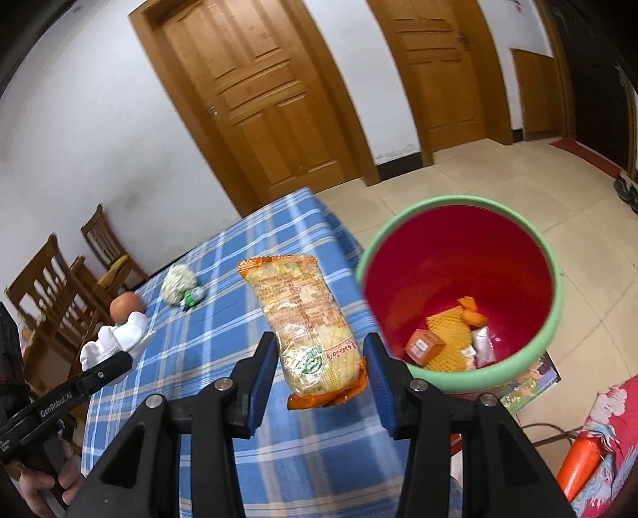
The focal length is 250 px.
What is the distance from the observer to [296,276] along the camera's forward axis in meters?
0.142

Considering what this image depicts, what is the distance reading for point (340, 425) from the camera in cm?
14.8

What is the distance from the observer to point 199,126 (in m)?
1.159

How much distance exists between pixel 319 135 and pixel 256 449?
176.3 centimetres

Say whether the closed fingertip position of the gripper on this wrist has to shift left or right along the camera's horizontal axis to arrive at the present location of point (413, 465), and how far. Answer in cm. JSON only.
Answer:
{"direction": "right", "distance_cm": 2.2}

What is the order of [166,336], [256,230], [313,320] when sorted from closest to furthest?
1. [313,320]
2. [166,336]
3. [256,230]

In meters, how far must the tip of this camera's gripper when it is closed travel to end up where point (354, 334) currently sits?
0.073

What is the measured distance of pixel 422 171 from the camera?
1479 mm

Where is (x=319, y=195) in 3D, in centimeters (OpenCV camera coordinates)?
(0.2, -60.7, 175.3)

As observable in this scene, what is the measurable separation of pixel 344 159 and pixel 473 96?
4.305 feet

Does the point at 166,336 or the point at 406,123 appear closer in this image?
the point at 166,336

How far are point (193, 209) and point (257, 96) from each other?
905mm

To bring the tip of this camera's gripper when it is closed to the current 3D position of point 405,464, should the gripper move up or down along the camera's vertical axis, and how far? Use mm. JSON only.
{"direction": "down", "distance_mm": 79}

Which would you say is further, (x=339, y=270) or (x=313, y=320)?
(x=339, y=270)

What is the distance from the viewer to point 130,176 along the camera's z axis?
122.4 cm

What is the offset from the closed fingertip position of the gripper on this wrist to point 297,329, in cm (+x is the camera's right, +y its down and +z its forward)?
(-1.2, -1.0, -0.9)

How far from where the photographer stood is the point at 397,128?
1322mm

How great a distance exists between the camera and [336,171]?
169.6 centimetres

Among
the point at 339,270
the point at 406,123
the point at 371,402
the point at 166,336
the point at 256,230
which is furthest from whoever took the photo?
the point at 406,123

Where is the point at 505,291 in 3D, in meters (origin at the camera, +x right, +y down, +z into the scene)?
(0.290, 0.022, 0.302)

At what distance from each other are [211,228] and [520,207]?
1961mm

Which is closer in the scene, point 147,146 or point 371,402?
point 371,402

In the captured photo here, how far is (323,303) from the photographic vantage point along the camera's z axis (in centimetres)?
13.2

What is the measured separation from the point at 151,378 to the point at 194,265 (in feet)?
0.751

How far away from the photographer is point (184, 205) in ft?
4.842

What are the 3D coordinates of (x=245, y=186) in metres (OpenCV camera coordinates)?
(-0.534, -0.655, 1.633)
